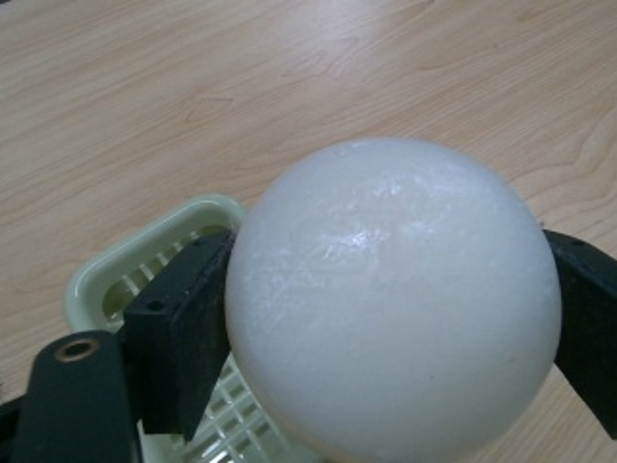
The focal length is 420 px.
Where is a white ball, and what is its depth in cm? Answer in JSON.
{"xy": [396, 305], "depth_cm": 6.7}
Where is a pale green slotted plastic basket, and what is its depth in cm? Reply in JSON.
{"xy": [236, 438], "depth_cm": 15.9}
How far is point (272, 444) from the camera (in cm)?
15.8
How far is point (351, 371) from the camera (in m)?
0.07
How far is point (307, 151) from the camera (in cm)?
24.4
